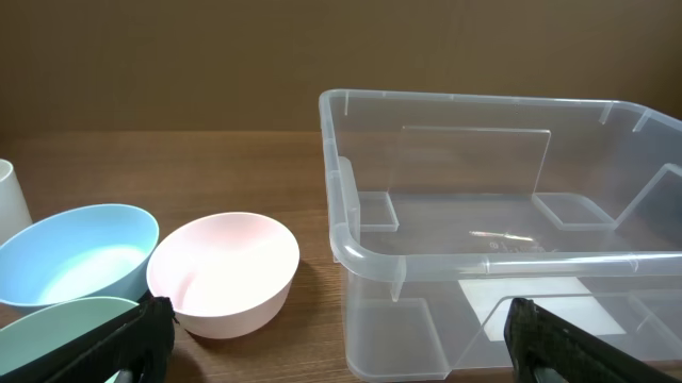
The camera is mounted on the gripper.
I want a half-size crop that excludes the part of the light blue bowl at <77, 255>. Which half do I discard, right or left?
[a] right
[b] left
b

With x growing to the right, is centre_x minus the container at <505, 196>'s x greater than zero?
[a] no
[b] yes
a

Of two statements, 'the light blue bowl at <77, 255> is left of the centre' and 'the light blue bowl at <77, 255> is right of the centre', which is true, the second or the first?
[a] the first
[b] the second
a

